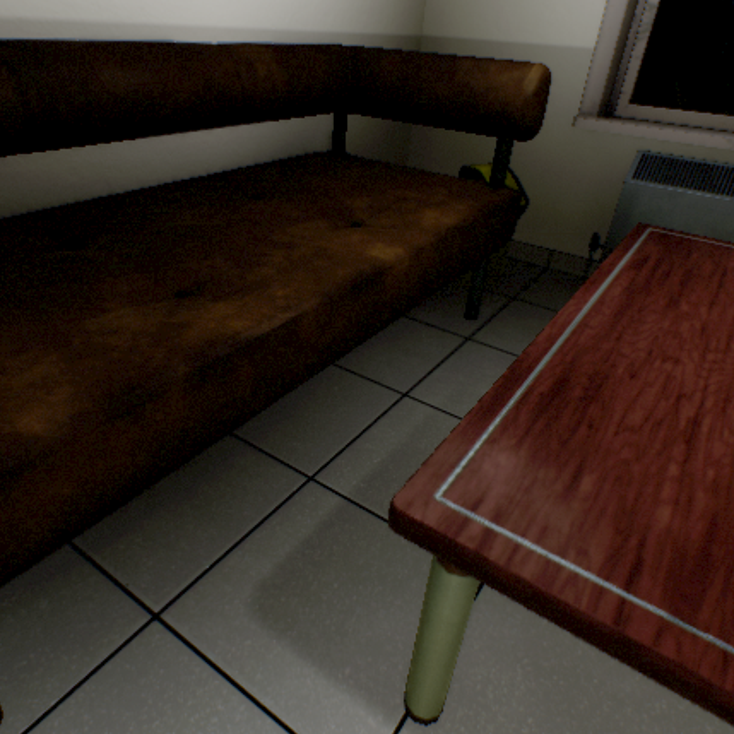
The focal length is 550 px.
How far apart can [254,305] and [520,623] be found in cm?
85

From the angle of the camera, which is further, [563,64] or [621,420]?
[563,64]

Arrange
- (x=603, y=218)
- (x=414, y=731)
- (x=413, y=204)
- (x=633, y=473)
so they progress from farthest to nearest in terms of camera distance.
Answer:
(x=603, y=218), (x=413, y=204), (x=414, y=731), (x=633, y=473)

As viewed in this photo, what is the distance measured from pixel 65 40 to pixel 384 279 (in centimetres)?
100

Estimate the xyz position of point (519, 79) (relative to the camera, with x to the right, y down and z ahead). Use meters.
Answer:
(0.50, -0.95, 1.82)

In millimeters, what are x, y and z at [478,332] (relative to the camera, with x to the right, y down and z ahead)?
(448, -140, 2238)

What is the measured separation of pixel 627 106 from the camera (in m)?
2.52

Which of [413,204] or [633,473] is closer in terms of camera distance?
[633,473]

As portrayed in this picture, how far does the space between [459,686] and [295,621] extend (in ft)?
1.11

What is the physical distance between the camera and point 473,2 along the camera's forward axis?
8.48 ft

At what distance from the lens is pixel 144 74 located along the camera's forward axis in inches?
56.2

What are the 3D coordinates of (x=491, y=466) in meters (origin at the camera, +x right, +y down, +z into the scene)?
(0.17, 0.14, 0.77)

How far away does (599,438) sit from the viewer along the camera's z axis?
2.75 ft

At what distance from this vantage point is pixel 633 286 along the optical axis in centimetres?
137

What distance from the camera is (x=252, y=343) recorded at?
988 mm

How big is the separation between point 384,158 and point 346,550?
222 cm

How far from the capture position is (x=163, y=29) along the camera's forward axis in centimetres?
161

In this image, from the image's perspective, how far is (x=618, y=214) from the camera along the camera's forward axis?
2509 millimetres

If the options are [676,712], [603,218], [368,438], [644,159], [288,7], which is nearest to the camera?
[676,712]

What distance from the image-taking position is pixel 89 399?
0.78 metres

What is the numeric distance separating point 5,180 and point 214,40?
826 mm

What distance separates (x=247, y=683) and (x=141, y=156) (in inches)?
59.2

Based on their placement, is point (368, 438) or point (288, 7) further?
point (288, 7)
